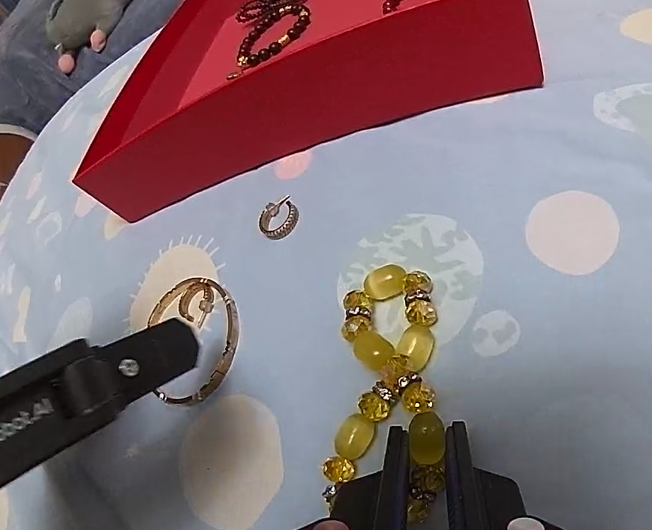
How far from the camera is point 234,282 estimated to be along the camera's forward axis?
7.56 inches

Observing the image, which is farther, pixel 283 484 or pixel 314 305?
pixel 314 305

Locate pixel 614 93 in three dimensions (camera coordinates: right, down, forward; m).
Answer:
(0.105, -0.070, 0.145)

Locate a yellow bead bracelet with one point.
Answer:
(385, 281)

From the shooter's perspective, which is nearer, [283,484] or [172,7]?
[283,484]

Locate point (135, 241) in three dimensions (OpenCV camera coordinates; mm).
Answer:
(-112, -16, 256)

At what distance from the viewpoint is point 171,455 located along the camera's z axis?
0.167m

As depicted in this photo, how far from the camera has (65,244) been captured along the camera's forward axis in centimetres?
32.2

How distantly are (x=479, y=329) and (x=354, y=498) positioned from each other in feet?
0.211

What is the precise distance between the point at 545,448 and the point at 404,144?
12.6 cm

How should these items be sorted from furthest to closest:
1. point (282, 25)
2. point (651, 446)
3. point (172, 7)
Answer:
point (172, 7) > point (282, 25) > point (651, 446)

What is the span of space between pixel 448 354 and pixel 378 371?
22 millimetres

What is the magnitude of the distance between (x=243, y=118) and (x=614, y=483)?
0.192m

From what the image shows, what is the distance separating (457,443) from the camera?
98mm

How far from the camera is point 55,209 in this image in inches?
15.05

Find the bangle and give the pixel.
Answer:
(226, 334)

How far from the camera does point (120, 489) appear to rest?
0.569ft

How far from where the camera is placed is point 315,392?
0.480 ft

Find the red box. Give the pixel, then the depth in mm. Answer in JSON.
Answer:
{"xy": [314, 100], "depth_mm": 185}

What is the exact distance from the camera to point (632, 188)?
124 millimetres
